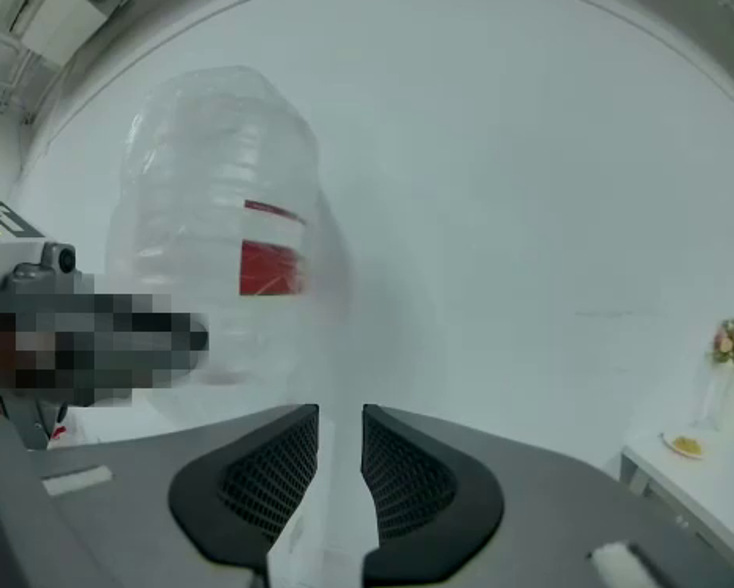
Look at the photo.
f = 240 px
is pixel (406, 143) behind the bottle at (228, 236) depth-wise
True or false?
true
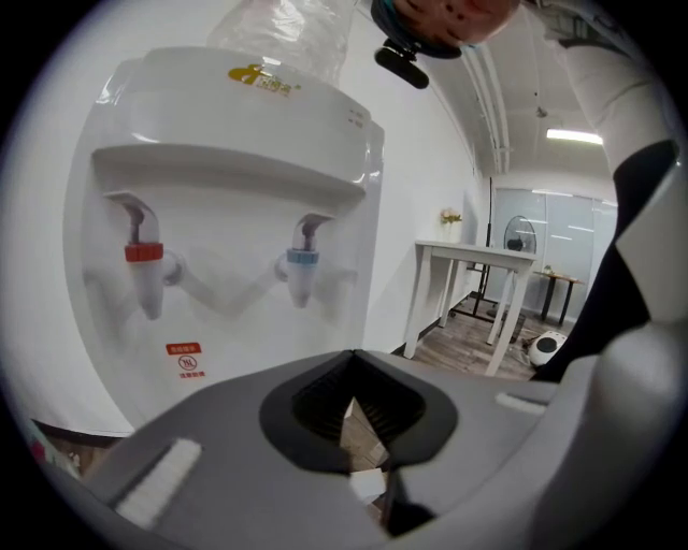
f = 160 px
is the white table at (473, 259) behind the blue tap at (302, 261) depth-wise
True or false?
true
